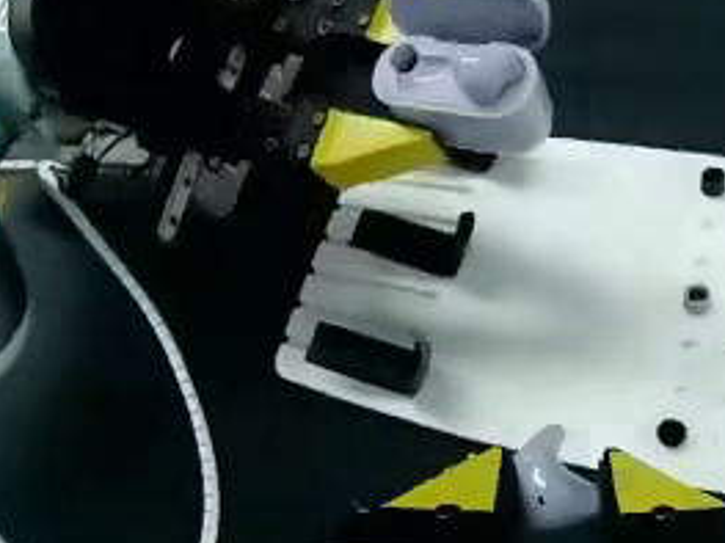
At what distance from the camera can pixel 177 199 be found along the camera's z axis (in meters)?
0.211

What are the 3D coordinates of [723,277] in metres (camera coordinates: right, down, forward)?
(0.156, 0.004, 0.219)

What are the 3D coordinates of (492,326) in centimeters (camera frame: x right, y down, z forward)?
(5.9, 2.6, 26.3)

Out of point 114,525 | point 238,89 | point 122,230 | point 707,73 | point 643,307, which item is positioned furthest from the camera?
point 122,230

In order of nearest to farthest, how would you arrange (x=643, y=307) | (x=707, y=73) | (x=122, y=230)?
1. (x=643, y=307)
2. (x=707, y=73)
3. (x=122, y=230)

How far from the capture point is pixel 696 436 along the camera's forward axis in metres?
0.201

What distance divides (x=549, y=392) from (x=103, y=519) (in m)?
0.304

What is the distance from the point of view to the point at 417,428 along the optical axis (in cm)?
26.8

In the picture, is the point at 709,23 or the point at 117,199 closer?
the point at 709,23

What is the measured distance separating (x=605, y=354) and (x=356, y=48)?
16.1cm

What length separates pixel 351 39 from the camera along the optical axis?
184 millimetres

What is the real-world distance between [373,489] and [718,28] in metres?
0.325

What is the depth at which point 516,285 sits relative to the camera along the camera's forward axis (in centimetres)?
26.5

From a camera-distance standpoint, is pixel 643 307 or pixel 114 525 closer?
pixel 643 307

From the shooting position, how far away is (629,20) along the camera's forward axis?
311 mm

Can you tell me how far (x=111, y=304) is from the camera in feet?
1.356

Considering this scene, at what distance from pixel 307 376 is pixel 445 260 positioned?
9.5 cm

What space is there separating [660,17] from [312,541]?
0.361m

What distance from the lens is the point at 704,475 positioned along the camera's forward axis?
19.3cm

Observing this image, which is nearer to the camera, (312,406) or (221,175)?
(312,406)

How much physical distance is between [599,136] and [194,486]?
302 millimetres

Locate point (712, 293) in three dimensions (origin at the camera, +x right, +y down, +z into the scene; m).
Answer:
(0.150, 0.011, 0.219)

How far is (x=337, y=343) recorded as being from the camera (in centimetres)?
27.1
